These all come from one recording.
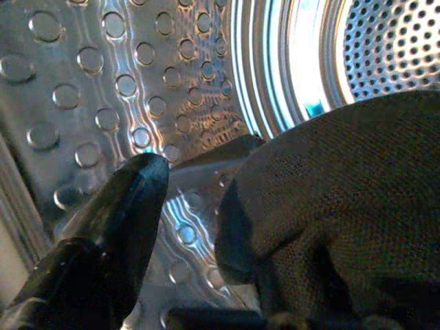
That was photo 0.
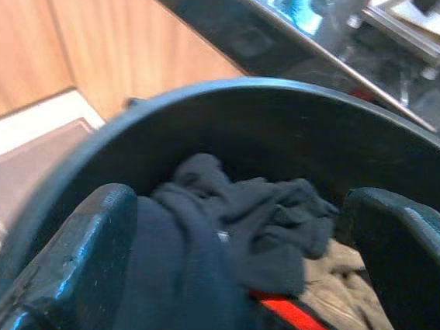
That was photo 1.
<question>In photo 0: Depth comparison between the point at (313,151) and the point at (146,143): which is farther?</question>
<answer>The point at (146,143)</answer>
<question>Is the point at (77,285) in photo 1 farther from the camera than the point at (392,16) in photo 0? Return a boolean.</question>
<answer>False</answer>
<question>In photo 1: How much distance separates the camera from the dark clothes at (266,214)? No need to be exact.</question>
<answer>287 millimeters</answer>
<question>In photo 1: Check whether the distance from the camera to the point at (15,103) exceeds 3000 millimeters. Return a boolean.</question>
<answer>False</answer>
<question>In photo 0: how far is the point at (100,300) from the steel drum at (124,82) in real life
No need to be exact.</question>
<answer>253 millimeters</answer>
